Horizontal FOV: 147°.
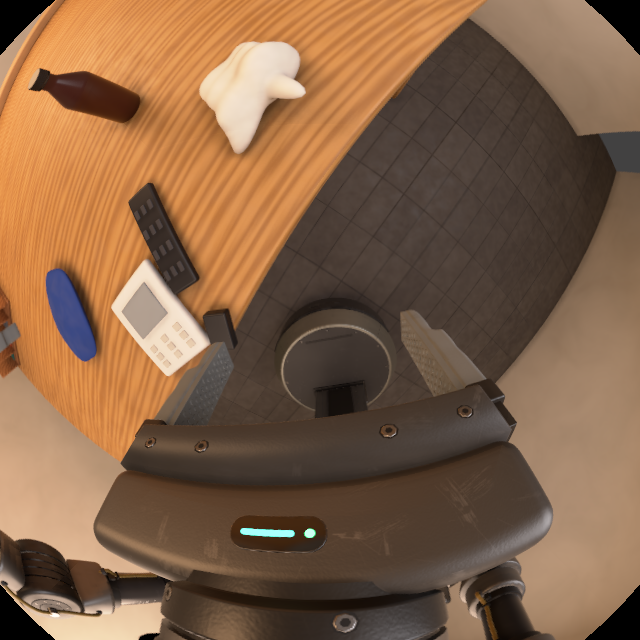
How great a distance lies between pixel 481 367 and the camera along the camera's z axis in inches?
52.86

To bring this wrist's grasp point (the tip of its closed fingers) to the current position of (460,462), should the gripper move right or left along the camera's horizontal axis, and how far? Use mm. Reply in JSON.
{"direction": "right", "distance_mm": 34}

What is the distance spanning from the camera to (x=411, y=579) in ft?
0.074

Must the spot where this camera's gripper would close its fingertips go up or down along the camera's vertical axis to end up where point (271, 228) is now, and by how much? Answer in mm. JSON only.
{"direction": "up", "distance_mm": 151}

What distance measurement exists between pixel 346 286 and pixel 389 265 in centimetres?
22.5

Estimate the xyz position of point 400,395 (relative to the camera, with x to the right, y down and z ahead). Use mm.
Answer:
(488, 458, 1418)

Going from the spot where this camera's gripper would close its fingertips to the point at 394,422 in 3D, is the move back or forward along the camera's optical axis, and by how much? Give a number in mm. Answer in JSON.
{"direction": "back", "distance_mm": 95}

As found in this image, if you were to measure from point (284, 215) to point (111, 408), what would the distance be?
74.6 centimetres

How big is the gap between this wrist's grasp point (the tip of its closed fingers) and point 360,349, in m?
0.866

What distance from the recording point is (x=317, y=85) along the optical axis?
0.852 ft

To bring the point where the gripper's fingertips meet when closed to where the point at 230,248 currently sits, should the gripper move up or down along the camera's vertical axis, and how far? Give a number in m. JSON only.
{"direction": "up", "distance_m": 0.126}

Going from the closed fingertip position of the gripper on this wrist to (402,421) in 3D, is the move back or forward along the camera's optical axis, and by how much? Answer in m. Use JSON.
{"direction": "back", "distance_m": 0.096}

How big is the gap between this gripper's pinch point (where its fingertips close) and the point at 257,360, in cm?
123.7

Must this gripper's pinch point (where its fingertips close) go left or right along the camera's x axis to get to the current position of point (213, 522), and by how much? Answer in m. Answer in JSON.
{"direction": "left", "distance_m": 0.017}

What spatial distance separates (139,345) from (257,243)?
35.2 cm

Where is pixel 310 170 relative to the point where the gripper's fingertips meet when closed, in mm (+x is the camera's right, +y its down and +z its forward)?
(-9, -231, 167)

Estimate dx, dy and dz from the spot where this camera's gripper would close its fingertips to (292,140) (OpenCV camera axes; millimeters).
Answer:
(-36, -276, 148)

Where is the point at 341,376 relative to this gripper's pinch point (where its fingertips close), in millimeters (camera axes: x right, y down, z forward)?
(97, 229, 898)

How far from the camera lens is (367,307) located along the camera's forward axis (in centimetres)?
110.3

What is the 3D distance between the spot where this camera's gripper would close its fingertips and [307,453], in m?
0.101
